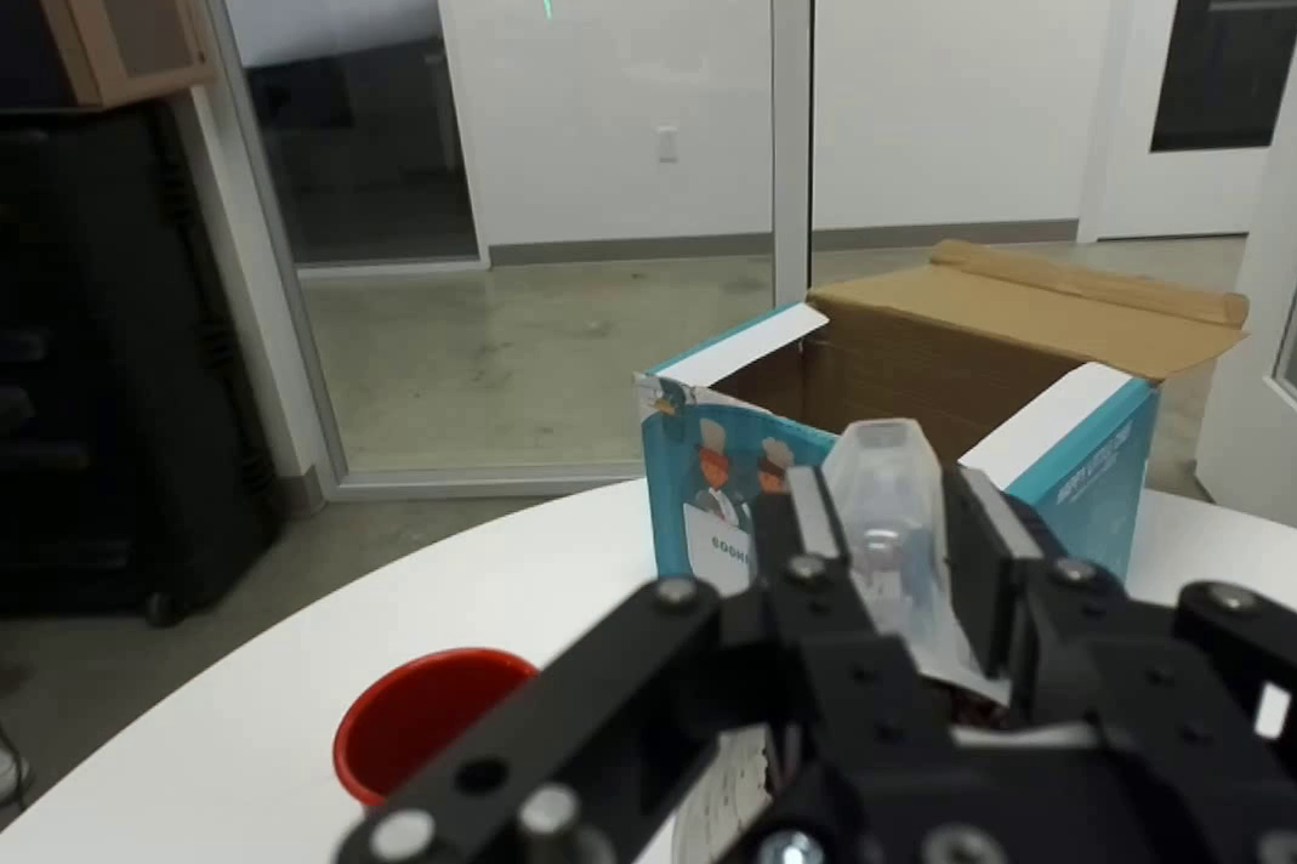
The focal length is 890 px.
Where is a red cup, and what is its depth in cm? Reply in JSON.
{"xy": [430, 698], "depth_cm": 41.3}
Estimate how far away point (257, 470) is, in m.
2.06
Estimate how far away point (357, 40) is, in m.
2.25
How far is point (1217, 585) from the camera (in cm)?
12.5
